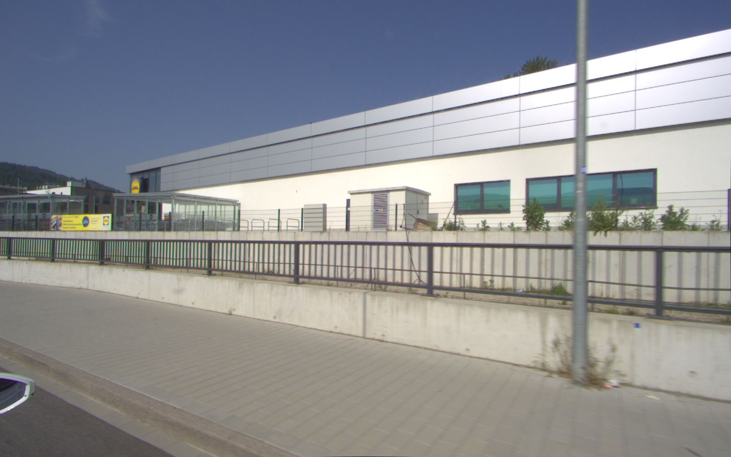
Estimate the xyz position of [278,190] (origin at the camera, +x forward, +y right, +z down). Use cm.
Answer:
(2598, -611, -299)

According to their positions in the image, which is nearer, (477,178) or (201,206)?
(477,178)

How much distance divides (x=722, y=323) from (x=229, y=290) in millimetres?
10238

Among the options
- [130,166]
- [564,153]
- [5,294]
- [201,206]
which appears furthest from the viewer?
[130,166]

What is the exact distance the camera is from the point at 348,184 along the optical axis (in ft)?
73.6

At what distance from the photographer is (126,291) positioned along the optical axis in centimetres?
922

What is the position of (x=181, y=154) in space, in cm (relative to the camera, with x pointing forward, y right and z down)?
(3262, -1610, -678)

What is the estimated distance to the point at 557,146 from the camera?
52.5 feet

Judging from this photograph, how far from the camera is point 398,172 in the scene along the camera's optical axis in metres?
20.4

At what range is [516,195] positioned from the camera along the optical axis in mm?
16907

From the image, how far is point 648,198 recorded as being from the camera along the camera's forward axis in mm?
14377

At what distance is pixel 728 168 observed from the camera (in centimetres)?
1298

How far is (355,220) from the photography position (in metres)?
17.8

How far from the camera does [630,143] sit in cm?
1457

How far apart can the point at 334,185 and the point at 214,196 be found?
931 centimetres

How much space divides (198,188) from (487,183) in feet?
79.5

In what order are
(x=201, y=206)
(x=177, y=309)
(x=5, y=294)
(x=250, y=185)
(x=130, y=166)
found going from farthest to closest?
1. (x=130, y=166)
2. (x=201, y=206)
3. (x=250, y=185)
4. (x=5, y=294)
5. (x=177, y=309)

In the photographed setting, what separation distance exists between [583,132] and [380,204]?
44.0 feet

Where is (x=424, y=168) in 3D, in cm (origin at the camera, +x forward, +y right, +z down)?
(1955, 307, -335)

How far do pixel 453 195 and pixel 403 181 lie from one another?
2972 mm

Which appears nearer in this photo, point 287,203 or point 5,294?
point 5,294

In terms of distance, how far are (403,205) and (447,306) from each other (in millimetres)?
6575

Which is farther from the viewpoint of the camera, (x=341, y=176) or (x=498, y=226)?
(x=341, y=176)
